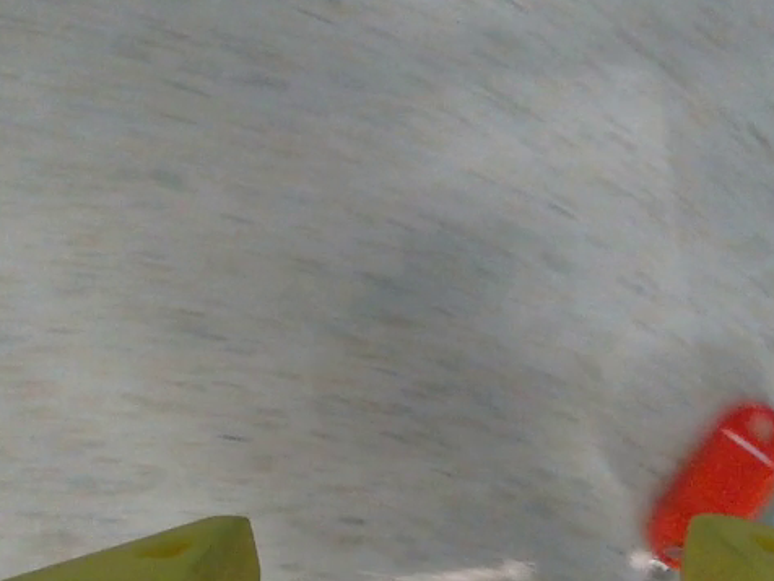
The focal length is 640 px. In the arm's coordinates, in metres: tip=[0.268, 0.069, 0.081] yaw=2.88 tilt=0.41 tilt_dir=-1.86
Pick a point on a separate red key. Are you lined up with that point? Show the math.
Separate red key: at (727, 477)
Spot straight below the gripper: (464, 430)
Offset right in the picture ~ 0.068 m
Offset up in the picture ~ -0.013 m
Picture right, in the arm's axes = (cos(yaw), sin(yaw)) = (cos(2.88), sin(2.88)) = (-0.966, 0.259)
Picture up, in the arm's axes = (-sin(yaw), cos(yaw)) = (-0.259, -0.966)
Move = offset right * picture right + offset up * picture up = 0.068 * (-0.966, 0.259) + (-0.013) * (-0.259, -0.966) = (-0.062, 0.030) m
New position = tip + move = (0.268, 0.069) + (-0.062, 0.030) = (0.206, 0.099) m
Distance to move = sqrt((-0.062)**2 + 0.030**2) = 0.069 m
Lined up (within 0.02 m)? 0.069 >= 0.02, so no
